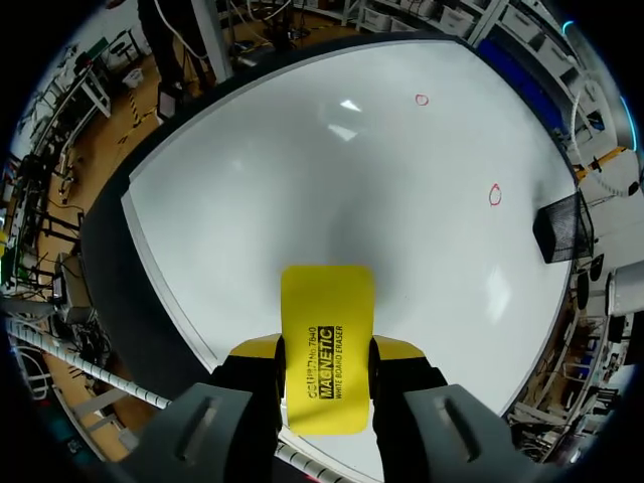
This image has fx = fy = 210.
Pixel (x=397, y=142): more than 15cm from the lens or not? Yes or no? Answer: yes
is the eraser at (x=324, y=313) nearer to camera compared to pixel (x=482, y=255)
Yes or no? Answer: yes
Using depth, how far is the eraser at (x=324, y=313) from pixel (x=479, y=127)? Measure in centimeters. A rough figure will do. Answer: 35cm
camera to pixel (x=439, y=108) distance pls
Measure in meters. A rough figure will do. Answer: 0.22m
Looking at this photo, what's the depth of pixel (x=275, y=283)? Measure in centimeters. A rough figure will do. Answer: 17cm
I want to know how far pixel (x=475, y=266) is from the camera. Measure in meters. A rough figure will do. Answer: 0.18m
